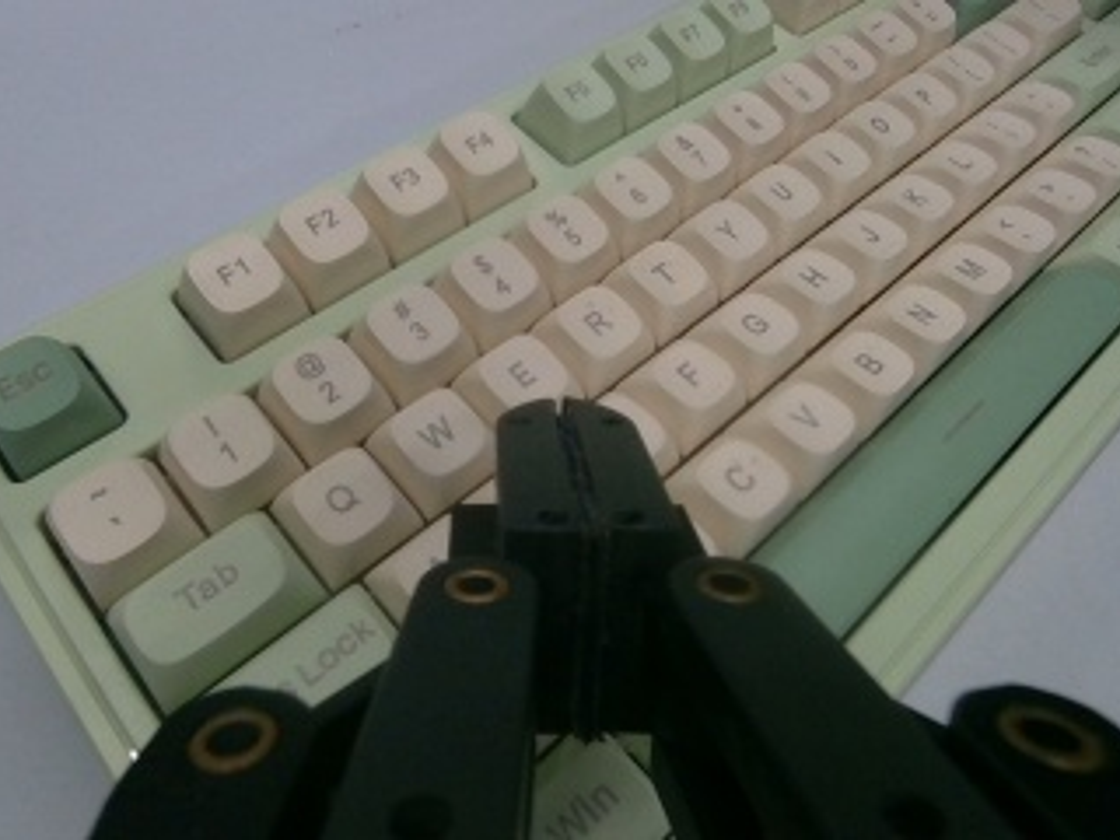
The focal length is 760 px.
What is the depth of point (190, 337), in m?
0.137
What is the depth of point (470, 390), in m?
0.132
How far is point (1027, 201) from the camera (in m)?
0.168
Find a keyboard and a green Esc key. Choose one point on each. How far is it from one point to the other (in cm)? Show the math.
Keyboard: at (820, 232), depth ≈ 16.5 cm
Green Esc key: at (43, 407), depth ≈ 11.8 cm
Offset across the image ≈ 14.8 cm
Depth offset = 16.5 - 11.8 = 4.7 cm
Distance = sqrt(offset across the image^2 + depth offset^2) = sqrt(14.8^2 + 4.7^2) = 15.5 cm
